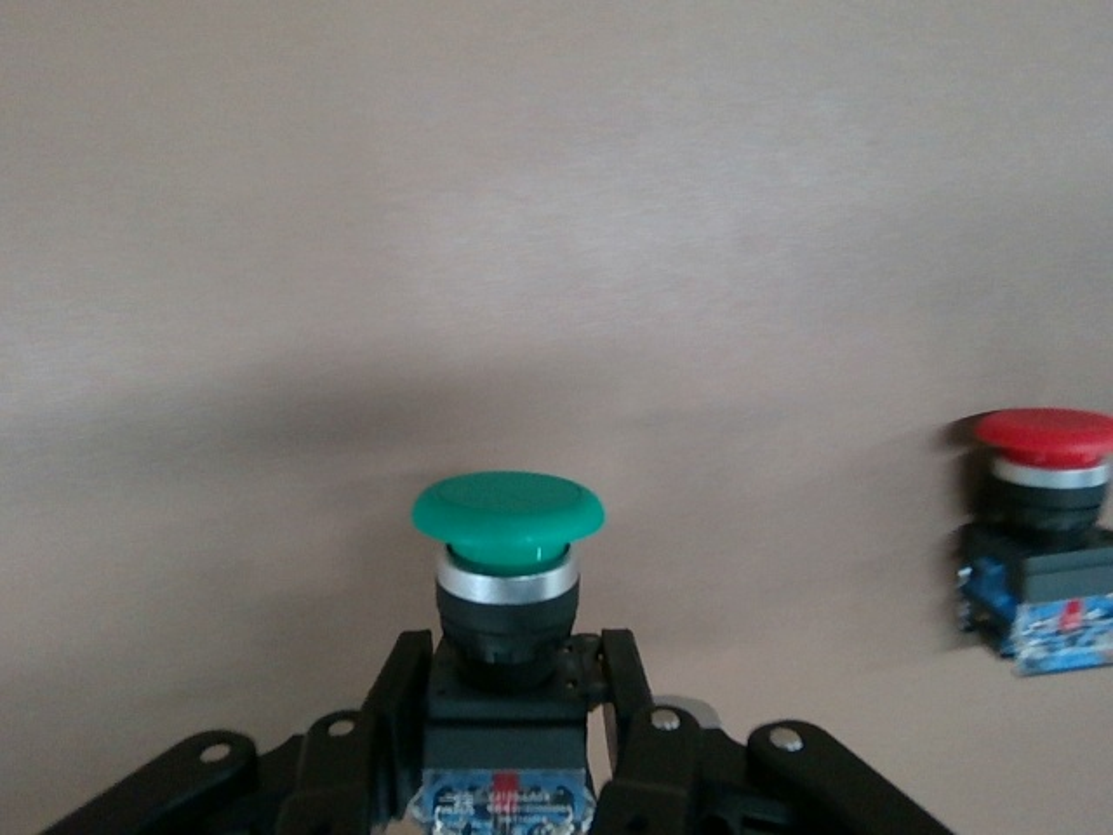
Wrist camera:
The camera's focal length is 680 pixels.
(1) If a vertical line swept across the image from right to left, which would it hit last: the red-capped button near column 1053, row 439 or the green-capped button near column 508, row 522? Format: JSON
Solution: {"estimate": "the green-capped button"}
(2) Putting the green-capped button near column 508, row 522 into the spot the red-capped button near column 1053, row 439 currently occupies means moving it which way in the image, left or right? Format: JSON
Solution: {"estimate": "right"}
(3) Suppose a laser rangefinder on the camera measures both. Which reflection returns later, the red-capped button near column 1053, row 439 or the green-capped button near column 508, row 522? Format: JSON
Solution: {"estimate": "the red-capped button"}
